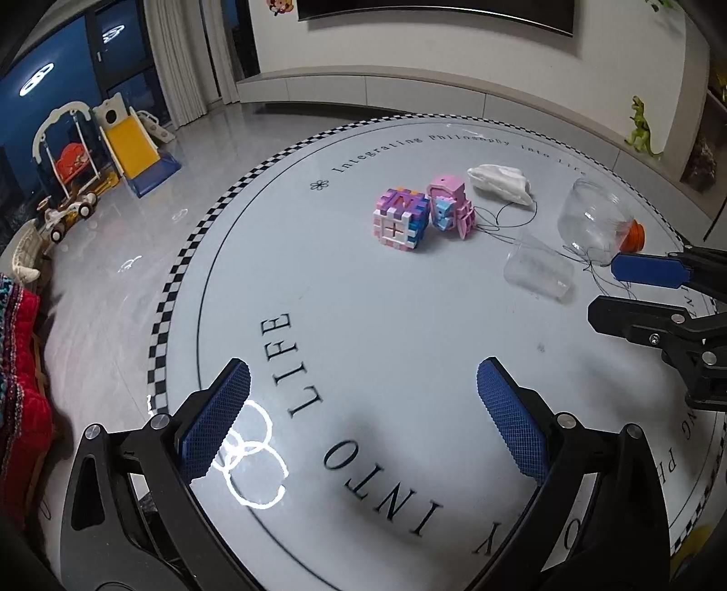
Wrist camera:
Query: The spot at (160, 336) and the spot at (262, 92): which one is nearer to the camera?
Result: the spot at (160, 336)
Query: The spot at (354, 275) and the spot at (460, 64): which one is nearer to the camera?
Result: the spot at (354, 275)
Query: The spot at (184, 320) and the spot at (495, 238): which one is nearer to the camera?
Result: the spot at (184, 320)
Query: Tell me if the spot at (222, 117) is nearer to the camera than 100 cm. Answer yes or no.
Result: no
